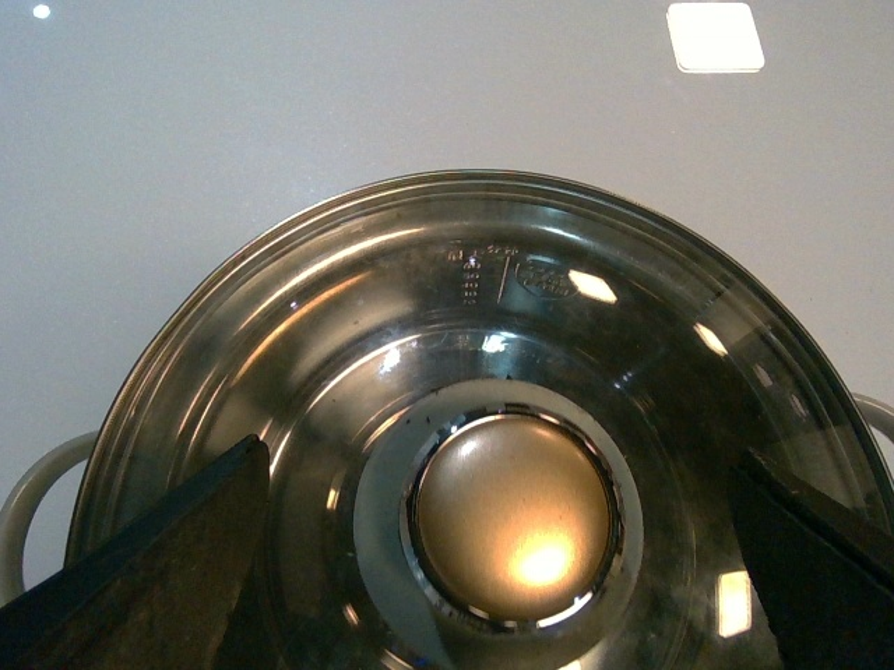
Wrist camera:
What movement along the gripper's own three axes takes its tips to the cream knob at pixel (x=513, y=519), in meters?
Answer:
right: 0.004 metres, then down: 0.014 metres, then back: 0.001 metres
